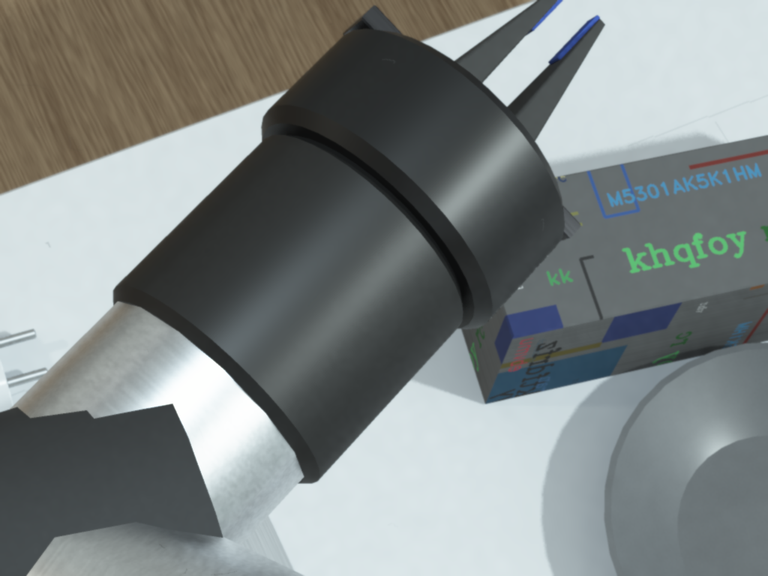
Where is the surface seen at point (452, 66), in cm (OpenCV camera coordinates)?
(1.8, -5.8, 47.1)

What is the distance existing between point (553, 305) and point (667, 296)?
0.05 meters

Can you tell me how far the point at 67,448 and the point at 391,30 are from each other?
150 millimetres

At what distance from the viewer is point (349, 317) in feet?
1.49

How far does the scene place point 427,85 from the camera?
0.47 m

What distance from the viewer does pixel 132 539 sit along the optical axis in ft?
1.36

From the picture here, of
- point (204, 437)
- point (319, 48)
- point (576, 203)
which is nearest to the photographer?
point (204, 437)

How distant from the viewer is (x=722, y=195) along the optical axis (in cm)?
77.1

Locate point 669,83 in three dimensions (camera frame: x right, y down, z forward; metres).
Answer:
(0.140, -0.100, 0.881)

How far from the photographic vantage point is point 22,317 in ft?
2.60

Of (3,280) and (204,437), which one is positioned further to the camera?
(3,280)

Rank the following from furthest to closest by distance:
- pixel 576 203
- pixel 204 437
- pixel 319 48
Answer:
pixel 319 48
pixel 576 203
pixel 204 437

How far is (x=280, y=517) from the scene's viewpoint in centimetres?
76.5

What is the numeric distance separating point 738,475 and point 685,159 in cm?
14.1

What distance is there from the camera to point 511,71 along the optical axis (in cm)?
87.5

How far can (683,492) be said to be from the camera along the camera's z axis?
785mm

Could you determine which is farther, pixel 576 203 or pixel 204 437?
pixel 576 203

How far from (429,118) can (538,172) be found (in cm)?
3.3

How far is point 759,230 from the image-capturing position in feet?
2.51

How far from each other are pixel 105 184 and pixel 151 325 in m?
0.38

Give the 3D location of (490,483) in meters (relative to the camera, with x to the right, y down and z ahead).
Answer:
(0.046, 0.085, 0.782)

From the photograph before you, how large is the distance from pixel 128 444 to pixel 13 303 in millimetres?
379
